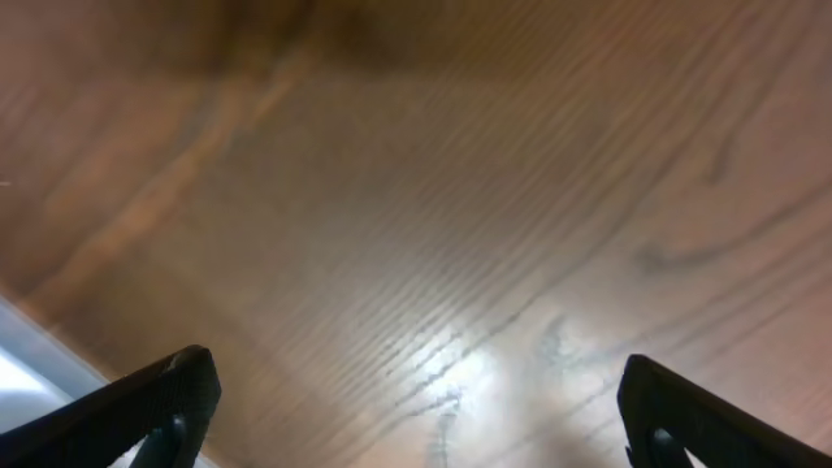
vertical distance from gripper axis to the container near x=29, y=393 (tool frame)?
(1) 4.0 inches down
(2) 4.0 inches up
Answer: 1
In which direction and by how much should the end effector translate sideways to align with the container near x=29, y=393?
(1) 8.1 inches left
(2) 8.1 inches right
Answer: 1
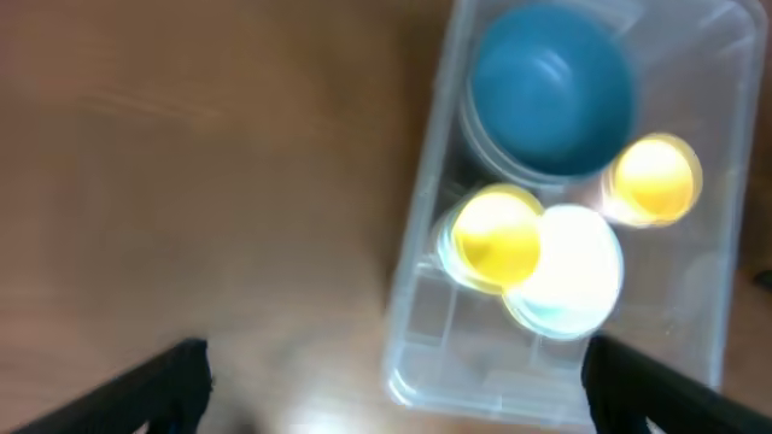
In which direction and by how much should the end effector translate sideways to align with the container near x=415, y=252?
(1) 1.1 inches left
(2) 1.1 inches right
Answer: 2
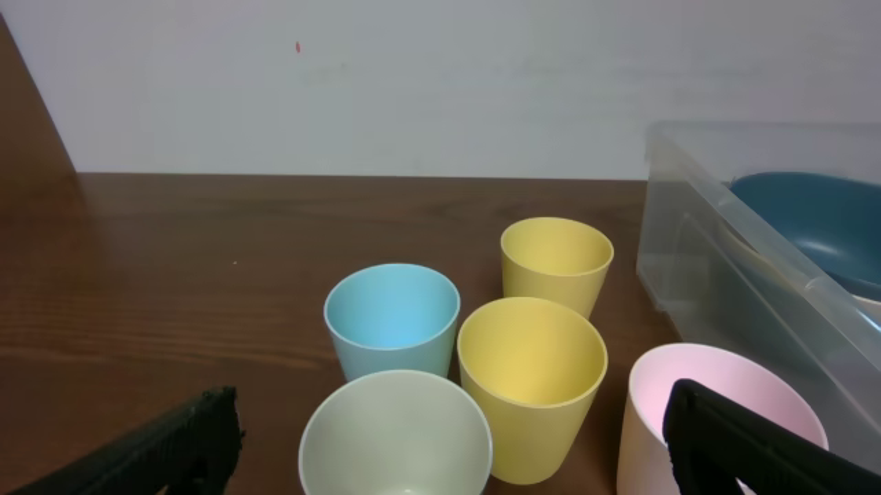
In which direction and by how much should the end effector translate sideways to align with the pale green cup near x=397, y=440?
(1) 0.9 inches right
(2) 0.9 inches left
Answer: 2
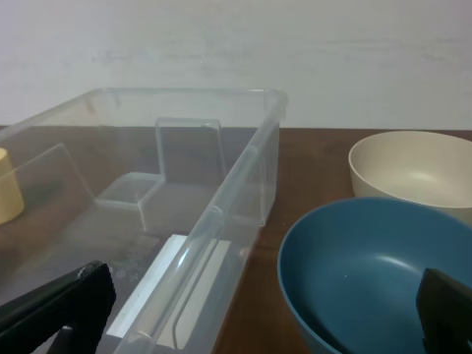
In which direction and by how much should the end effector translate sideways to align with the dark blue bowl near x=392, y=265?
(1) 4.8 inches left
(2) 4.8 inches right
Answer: 2
